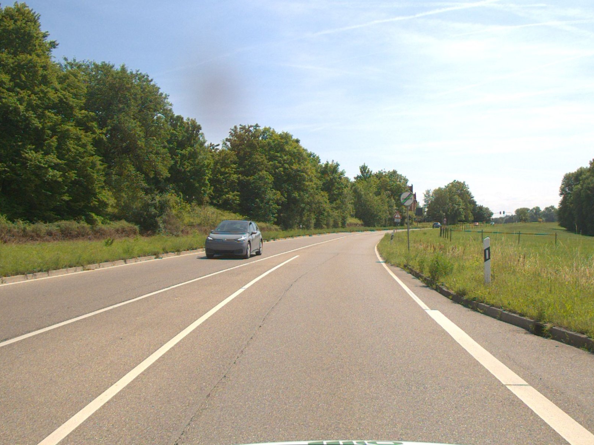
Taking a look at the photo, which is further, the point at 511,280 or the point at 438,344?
the point at 511,280

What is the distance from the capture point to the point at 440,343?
7.77 metres

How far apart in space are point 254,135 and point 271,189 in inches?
264

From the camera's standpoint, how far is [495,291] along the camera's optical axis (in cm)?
1070

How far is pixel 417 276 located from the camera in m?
17.4

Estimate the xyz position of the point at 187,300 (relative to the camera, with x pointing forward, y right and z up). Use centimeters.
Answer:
(1174, -211, -145)

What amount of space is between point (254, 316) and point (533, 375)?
4.97 metres

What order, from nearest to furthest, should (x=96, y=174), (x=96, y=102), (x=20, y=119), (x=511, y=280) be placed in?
(x=511, y=280), (x=20, y=119), (x=96, y=174), (x=96, y=102)

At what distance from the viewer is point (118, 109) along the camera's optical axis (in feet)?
122

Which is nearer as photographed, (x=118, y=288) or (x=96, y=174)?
(x=118, y=288)

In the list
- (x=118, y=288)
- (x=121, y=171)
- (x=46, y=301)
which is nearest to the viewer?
(x=46, y=301)

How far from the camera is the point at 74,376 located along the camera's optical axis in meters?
6.01

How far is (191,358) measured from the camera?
684 cm

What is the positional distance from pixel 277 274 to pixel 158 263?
592 cm

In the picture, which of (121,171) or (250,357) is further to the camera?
(121,171)

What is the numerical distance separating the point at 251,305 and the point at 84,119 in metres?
27.2

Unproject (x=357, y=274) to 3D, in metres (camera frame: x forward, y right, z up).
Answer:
(18.38, 1.87, -1.52)

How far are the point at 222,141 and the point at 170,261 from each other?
162 feet

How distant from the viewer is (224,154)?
65046 millimetres

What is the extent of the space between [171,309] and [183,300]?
121 cm

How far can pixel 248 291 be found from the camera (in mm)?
13392

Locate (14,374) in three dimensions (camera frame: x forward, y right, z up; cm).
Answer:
(607, -279, -144)

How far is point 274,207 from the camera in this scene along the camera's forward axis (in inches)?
2666
